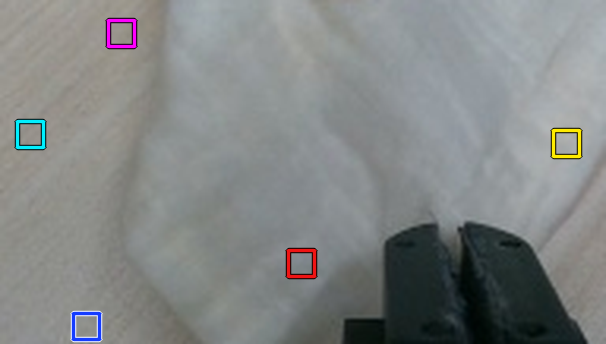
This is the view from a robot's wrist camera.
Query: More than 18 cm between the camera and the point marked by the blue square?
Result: No
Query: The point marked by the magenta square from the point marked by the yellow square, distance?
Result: 8.6 cm
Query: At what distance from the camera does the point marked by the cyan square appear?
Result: 12.9 cm
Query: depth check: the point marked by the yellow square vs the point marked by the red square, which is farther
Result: The point marked by the yellow square
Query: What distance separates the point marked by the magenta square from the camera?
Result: 13.7 cm
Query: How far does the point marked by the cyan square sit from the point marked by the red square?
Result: 6.0 cm
